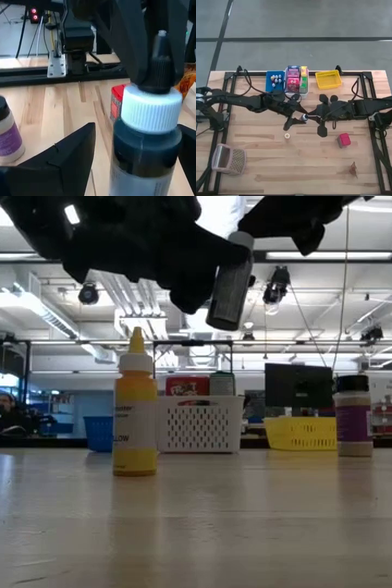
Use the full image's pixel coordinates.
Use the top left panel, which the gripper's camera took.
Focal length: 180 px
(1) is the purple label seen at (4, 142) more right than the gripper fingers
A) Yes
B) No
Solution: B) No
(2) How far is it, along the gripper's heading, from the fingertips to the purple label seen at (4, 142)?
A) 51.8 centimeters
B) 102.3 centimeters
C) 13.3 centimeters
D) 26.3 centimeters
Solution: C) 13.3 centimeters
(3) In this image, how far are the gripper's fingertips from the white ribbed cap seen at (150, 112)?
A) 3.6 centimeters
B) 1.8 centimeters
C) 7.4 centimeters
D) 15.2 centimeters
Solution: A) 3.6 centimeters
